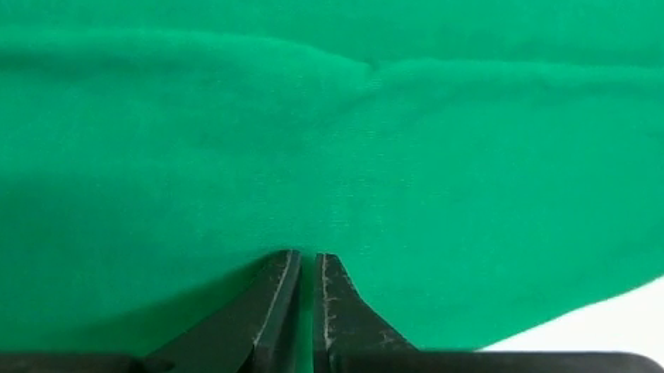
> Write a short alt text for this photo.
A wrist camera looks down past two dark gripper fingers at softly creased fabric on a white surface.
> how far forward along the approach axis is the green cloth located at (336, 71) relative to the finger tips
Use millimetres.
For the fingertips to be even with the green cloth located at (336, 71), the arm must advance 46 millimeters.
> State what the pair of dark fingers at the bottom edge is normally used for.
They are normally used to grasp and hold objects.
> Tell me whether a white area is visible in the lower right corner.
Yes, a white area is visible in the lower right corner.
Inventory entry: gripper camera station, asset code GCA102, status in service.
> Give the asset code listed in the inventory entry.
GCA102
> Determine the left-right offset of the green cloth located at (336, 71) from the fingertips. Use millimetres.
The left-right offset of the green cloth located at (336, 71) with respect to the end effector is 8 millimeters to the right.
